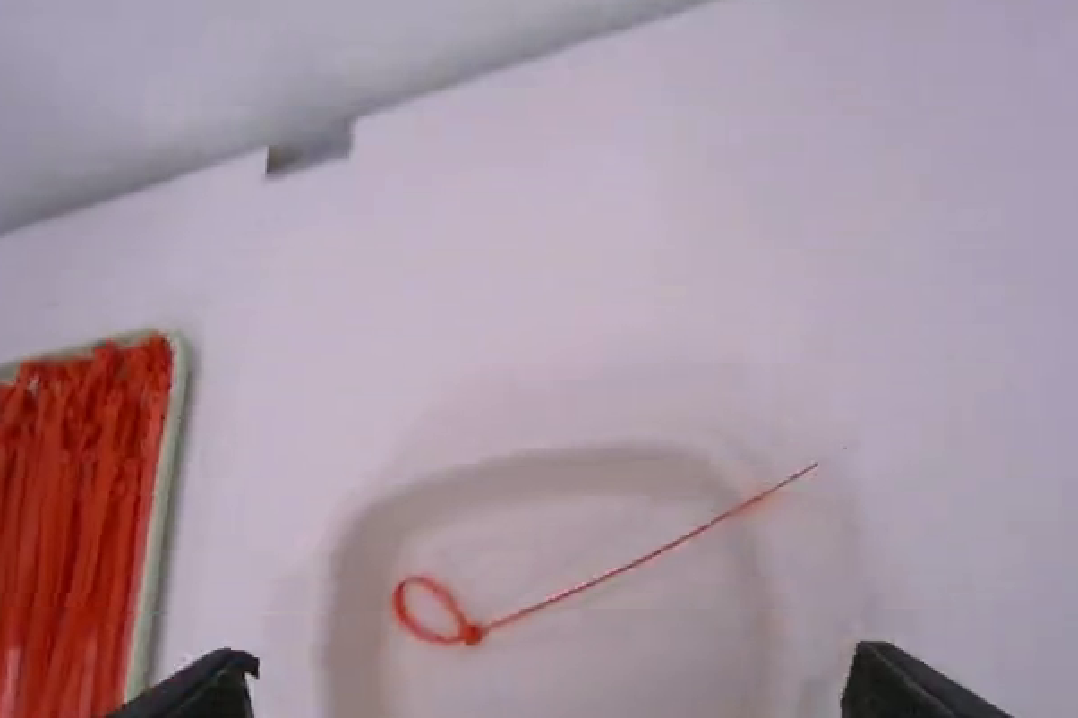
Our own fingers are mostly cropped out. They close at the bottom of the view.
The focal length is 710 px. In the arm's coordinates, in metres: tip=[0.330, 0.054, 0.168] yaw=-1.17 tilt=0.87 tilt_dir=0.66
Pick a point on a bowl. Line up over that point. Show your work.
Bowl: pixel (654, 697)
Spot straight below the gripper: (710, 701)
Offset right in the image ≈ -0.022 m
Offset up in the image ≈ 0.002 m
Image right, in the arm's axes = (cos(yaw), sin(yaw)) = (cos(-1.17), sin(-1.17)) = (0.390, -0.921)
Image up, in the arm's axes = (-sin(yaw), cos(yaw)) = (0.921, 0.390)
Move = offset right · image right + offset up · image up = -0.022 · (0.390, -0.921) + 0.002 · (0.921, 0.390) = (-0.007, 0.021) m
New position = tip + move = (0.330, 0.054) + (-0.007, 0.021) = (0.323, 0.075) m
Distance to move = √((-0.007)² + 0.021²) = 0.022 m
Lined up already (within 0.02 m)? 0.022 ≥ 0.02, so no
